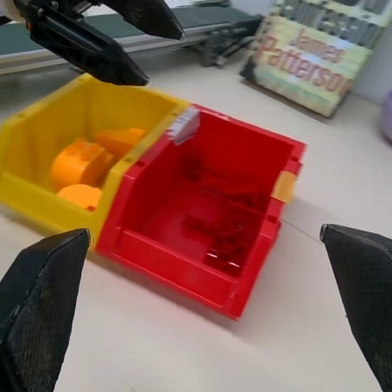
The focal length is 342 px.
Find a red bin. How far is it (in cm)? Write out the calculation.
Position in the image: (174, 256)
Edge pixels: (130, 169), (276, 234)
Size in pixels = √((276 − 130)² + (234 − 169)²) = 160 px
True size ≈ 11.2 cm
Distance from the camera = focal length × true size ÷ size in pixels = 342 × 11.2 ÷ 160 = 23.9 cm
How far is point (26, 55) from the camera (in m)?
0.385
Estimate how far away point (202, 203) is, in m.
0.338
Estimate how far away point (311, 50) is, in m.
0.507
